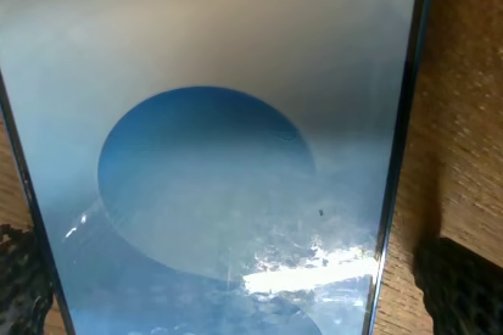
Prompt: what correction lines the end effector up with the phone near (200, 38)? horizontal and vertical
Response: 0.7 cm left and 5.4 cm up to line up with the phone.

